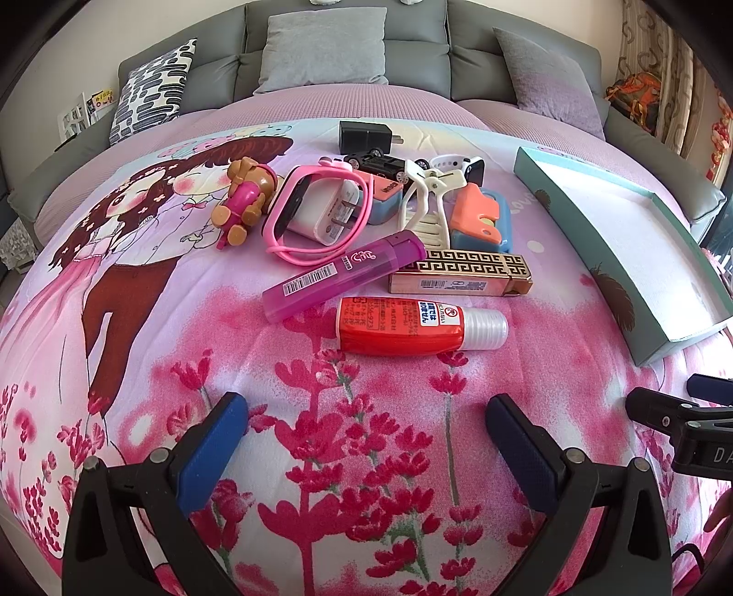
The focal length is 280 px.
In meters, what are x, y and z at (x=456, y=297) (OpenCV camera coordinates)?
(0.048, -0.010, 0.144)

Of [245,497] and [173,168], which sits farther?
[173,168]

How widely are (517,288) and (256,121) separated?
519 millimetres

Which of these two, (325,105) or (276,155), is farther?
(325,105)

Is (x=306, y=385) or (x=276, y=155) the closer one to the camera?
(x=306, y=385)

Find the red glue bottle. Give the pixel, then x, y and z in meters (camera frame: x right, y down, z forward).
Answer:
(419,326), at (0.021, 0.004, 0.110)

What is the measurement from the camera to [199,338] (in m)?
0.121

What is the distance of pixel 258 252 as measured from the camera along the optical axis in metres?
0.159

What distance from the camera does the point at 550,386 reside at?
10.7 cm

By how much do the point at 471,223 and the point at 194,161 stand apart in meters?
0.315

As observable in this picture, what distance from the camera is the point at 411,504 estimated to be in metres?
0.080

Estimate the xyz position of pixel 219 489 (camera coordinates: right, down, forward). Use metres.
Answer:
(-0.054, 0.065, 0.080)

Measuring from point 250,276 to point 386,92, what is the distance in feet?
2.104

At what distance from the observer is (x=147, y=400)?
0.099m

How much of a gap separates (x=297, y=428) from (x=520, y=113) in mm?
874

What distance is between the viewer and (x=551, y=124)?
499 millimetres

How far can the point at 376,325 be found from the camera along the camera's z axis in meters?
0.110

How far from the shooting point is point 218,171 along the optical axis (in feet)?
0.760
